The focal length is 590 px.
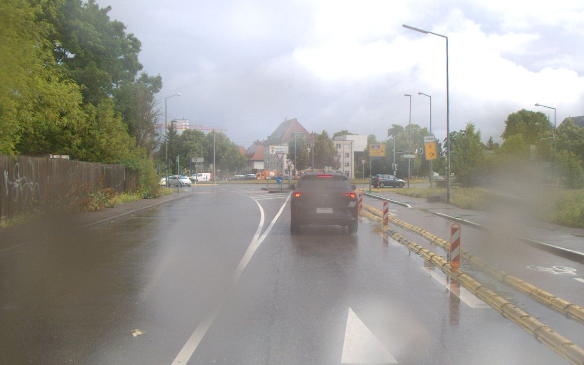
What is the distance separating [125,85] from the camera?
1998 inches

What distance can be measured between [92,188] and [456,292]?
73.2ft

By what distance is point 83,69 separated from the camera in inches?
1765

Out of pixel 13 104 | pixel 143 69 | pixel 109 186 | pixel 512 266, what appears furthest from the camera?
pixel 143 69

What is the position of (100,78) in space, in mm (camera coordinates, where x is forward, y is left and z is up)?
(42634, 13565, 7034)

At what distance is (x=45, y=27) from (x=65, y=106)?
2.15 metres

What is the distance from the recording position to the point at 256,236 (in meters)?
14.8

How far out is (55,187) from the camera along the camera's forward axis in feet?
75.2

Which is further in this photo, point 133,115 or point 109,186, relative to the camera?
point 133,115

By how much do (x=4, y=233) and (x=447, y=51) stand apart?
74.3 ft

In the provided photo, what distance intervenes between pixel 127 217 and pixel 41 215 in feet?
12.4

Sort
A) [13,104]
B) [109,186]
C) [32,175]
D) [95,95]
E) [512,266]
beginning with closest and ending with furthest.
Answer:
[512,266], [13,104], [32,175], [109,186], [95,95]

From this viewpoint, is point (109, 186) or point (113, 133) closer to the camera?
point (109, 186)

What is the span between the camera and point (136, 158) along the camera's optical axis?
43405 millimetres

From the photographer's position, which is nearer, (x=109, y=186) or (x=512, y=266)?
(x=512, y=266)

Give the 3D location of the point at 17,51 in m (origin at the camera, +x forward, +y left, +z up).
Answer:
(13.49, 6.11, 2.77)

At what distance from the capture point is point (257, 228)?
14.7 metres

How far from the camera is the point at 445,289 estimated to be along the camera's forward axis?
9.13m

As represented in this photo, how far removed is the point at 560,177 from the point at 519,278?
5079 centimetres

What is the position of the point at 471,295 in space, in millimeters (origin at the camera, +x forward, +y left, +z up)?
(8997, -2761, -1654)

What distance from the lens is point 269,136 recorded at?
55864mm

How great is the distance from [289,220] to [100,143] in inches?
1099

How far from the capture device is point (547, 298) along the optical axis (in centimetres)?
723
